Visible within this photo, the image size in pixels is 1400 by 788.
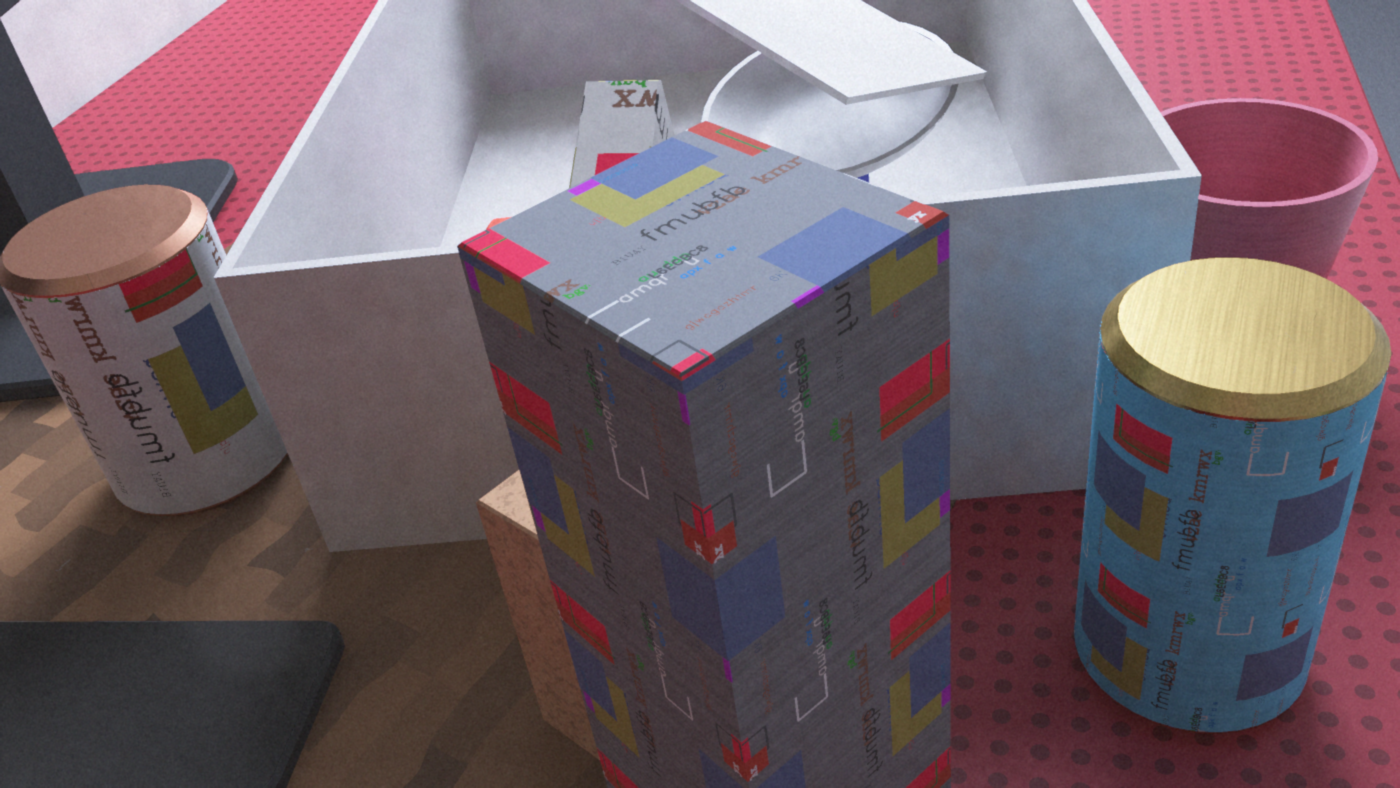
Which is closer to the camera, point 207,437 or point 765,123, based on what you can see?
point 207,437

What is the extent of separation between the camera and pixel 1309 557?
0.312 metres

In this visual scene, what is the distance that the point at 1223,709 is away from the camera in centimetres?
34.4

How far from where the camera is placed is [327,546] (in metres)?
0.460

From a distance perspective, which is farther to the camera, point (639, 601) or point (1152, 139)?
point (1152, 139)

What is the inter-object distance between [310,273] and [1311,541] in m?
0.293

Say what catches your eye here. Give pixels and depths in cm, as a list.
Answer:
- can (144,346): 43.9 cm

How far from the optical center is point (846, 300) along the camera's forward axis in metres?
0.214

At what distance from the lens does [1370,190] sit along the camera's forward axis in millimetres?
571

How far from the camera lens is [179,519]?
1.598 ft

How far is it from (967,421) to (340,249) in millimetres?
249

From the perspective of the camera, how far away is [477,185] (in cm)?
67.7

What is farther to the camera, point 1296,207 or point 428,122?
point 428,122

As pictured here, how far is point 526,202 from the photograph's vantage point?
0.655 m

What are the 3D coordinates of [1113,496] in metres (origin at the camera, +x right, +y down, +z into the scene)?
(0.107, 0.027, 0.324)

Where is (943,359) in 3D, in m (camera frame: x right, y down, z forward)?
(0.047, -0.007, 0.242)

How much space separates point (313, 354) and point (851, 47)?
0.249 m

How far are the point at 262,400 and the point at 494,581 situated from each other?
126 millimetres
